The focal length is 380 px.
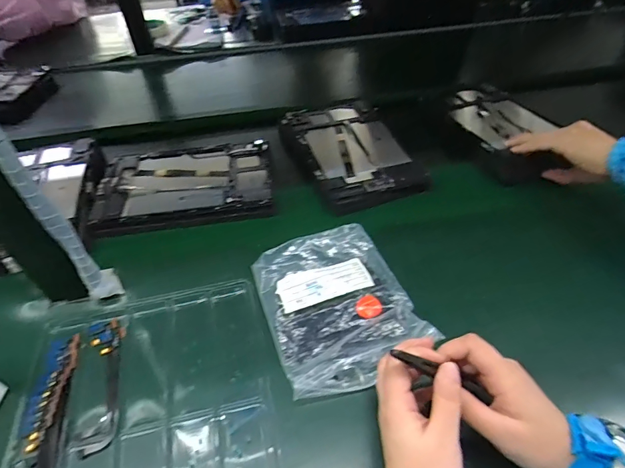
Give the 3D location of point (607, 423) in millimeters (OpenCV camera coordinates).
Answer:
(211, 136, 275)

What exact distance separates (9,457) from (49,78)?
741mm

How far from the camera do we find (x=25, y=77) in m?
0.77

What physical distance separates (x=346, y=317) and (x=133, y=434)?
21.5 centimetres

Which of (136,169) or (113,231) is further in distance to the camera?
(136,169)

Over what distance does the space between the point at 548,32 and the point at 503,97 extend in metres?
1.10

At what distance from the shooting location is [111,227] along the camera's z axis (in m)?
0.50

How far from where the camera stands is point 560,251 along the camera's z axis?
24.50 inches

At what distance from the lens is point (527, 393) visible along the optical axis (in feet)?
0.90

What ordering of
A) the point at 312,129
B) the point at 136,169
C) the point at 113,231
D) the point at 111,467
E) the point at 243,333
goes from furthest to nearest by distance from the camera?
1. the point at 312,129
2. the point at 136,169
3. the point at 113,231
4. the point at 243,333
5. the point at 111,467

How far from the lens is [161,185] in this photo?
20.77 inches

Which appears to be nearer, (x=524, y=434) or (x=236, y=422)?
(x=524, y=434)

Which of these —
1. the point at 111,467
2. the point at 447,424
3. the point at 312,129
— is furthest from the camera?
the point at 312,129

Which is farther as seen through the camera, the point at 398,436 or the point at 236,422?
the point at 236,422

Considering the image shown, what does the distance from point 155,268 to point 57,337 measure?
5.61 inches

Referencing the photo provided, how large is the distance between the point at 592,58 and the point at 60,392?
164.0 cm

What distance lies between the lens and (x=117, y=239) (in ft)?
1.64

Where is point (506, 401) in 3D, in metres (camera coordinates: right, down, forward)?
(0.136, 0.118, 0.270)

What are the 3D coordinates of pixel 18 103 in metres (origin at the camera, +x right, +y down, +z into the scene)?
(-0.560, -0.249, 0.730)

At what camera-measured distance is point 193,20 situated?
3.313 feet

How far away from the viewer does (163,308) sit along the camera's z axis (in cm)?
41.4

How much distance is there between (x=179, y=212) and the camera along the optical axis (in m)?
0.51

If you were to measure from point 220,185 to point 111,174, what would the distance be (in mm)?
166
